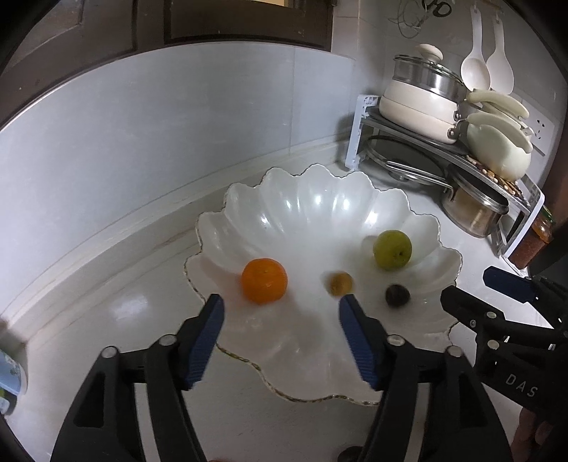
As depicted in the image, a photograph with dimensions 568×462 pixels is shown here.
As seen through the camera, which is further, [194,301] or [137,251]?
[137,251]

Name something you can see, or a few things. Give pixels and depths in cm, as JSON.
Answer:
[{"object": "green fruit", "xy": [392, 250], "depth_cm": 22.0}, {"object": "small dark fruit", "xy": [398, 295], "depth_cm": 19.6}, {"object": "white scalloped bowl", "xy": [320, 213], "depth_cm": 29.1}, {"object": "small yellow-brown fruit", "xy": [341, 283], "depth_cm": 22.5}]

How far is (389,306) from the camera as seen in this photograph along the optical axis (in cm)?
20.3

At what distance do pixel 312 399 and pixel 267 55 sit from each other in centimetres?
37.0

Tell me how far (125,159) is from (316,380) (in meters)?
0.281

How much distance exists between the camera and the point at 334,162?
457 millimetres

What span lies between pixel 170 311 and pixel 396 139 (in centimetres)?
59.3

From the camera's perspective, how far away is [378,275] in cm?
24.1

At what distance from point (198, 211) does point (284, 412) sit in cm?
26.5

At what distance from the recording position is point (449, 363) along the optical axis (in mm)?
55

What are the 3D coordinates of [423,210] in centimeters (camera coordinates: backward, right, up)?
(-35.7, 27.6, 6.0)

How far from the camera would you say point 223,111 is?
0.786ft

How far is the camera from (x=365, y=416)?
0.455ft

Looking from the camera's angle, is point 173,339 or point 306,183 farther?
point 306,183

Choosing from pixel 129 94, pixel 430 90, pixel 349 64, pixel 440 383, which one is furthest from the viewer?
pixel 349 64

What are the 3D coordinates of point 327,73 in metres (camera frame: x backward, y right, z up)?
(-0.307, 0.084, 0.307)

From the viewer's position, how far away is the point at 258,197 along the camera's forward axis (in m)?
0.261

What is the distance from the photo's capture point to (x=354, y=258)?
259mm
